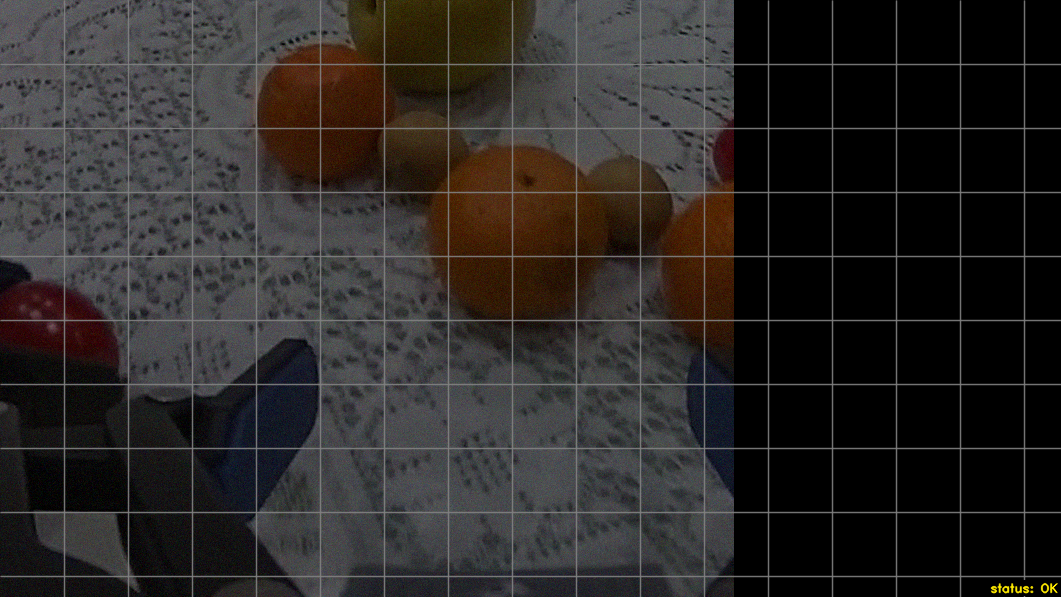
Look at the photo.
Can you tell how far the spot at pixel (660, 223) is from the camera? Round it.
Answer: Roughly 0.23m from the viewpoint.
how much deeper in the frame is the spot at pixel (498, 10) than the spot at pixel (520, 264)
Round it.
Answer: by 0.06m
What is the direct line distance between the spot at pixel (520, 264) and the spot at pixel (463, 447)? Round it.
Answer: My estimate is 0.05m.
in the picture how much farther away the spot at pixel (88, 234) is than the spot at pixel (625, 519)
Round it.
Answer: The gap is 0.08m.
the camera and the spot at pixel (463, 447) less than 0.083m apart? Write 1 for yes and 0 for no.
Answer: 0
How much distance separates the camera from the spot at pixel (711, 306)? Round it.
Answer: Maybe 0.20m.
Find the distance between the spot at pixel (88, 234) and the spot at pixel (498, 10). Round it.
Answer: It comes to 0.15m.
